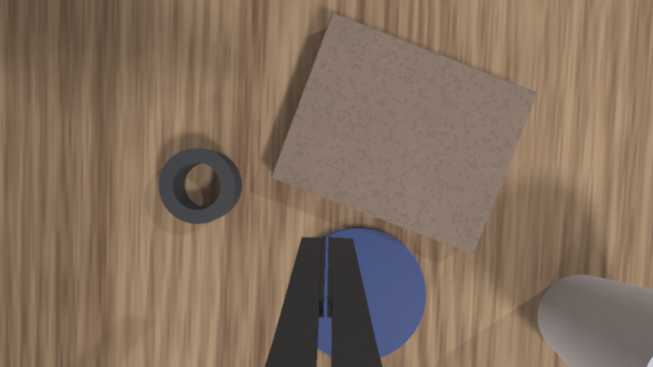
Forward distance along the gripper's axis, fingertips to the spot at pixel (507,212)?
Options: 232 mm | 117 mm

117 mm

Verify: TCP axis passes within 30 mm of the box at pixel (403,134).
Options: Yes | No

No

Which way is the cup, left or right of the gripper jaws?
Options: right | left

right

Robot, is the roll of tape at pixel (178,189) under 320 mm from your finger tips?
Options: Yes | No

Yes

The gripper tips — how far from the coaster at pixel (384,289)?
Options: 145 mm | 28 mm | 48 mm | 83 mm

145 mm

